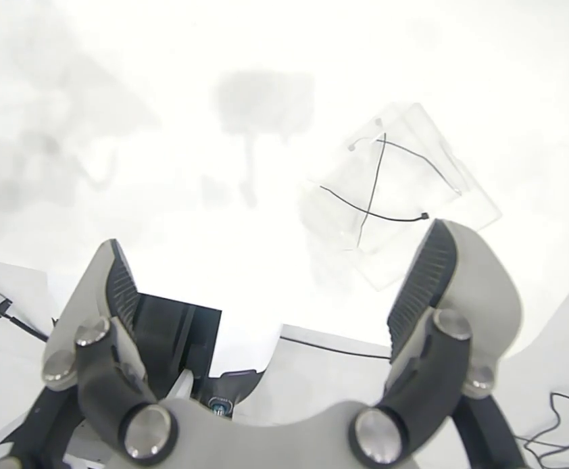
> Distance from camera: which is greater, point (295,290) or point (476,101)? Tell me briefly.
Measured from the camera, the farther of point (295,290) and point (476,101) is point (295,290).
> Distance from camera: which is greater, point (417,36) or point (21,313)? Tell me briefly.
Measured from the camera, the farther of point (417,36) and point (21,313) is point (21,313).
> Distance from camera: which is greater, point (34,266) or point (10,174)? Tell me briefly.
Measured from the camera, the farther of point (34,266) and point (10,174) is point (34,266).
